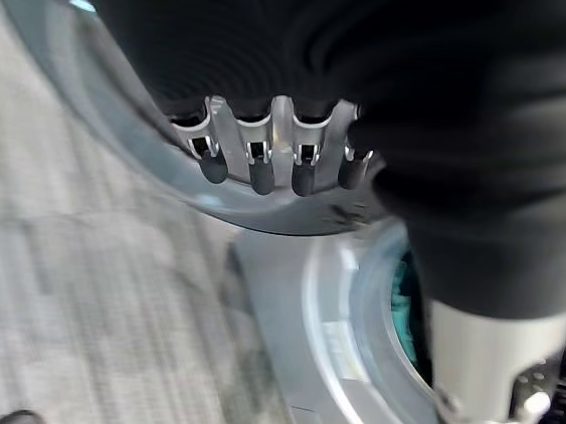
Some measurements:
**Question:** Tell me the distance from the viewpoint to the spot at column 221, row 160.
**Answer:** The spot at column 221, row 160 has a depth from the camera of 17.6 centimeters.

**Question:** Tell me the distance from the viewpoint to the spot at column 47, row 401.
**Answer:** The spot at column 47, row 401 has a depth from the camera of 42.4 centimeters.

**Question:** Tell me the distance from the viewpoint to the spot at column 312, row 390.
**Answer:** The spot at column 312, row 390 has a depth from the camera of 52.5 centimeters.

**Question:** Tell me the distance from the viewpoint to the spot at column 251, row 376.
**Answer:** The spot at column 251, row 376 has a depth from the camera of 58.3 centimeters.

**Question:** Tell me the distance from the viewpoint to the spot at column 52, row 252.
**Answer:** The spot at column 52, row 252 has a depth from the camera of 49.1 centimeters.

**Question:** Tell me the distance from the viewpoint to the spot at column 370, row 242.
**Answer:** The spot at column 370, row 242 has a depth from the camera of 42.5 centimeters.

